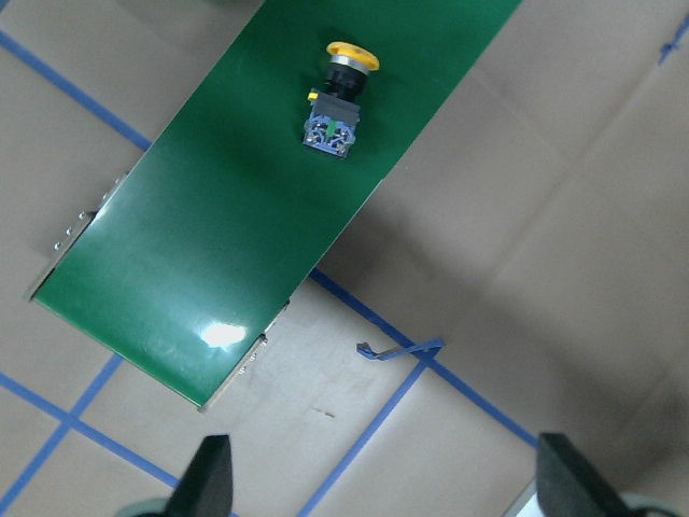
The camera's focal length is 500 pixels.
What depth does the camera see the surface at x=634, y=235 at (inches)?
Roughly 20.7 inches.
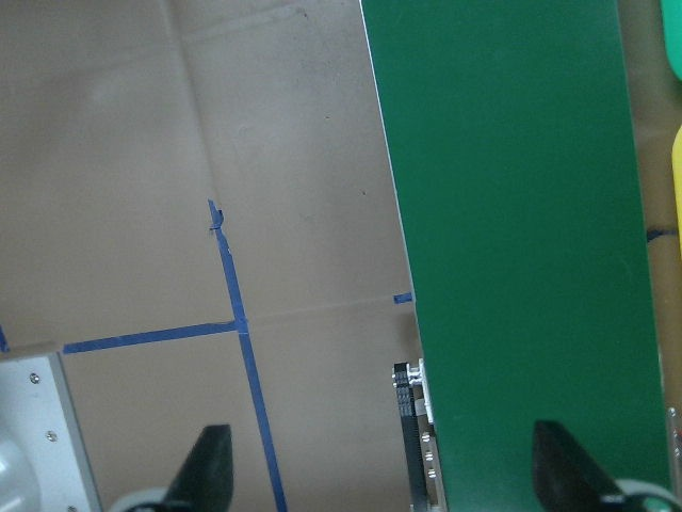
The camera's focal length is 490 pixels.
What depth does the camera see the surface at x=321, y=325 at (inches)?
Roughly 16.9 inches.
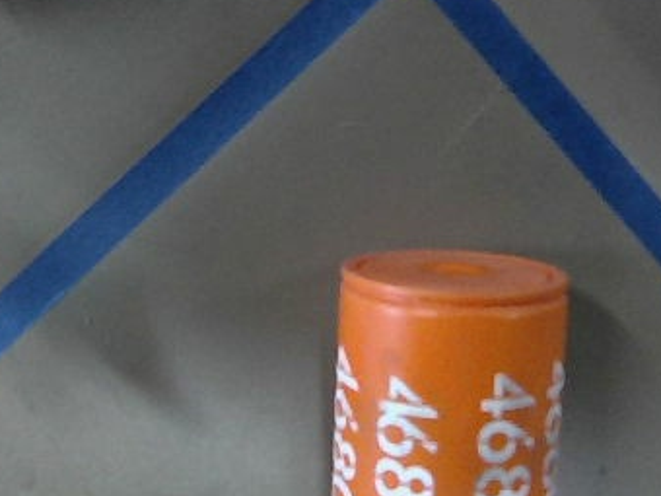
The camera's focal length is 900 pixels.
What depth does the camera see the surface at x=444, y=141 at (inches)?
Roughly 7.8 inches.
